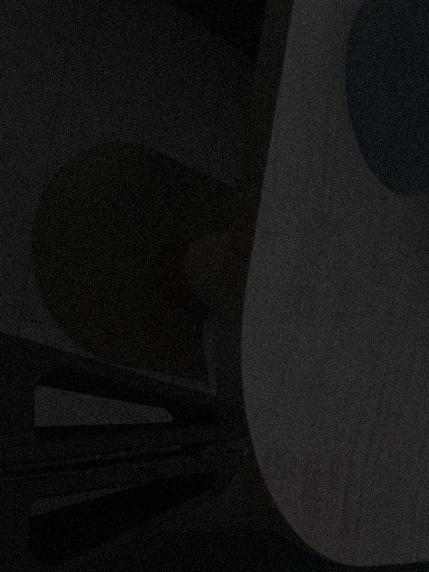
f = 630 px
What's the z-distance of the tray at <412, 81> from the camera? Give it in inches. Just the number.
13.6
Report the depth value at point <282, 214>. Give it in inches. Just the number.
13.5
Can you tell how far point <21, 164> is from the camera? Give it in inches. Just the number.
38.3
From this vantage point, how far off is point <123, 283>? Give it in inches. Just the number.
42.4
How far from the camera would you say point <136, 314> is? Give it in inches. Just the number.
42.9
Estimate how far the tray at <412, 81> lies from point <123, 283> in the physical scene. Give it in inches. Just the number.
30.8
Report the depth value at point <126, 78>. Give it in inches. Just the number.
43.9
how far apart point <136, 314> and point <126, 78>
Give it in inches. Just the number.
15.5
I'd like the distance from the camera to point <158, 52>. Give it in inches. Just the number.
45.9
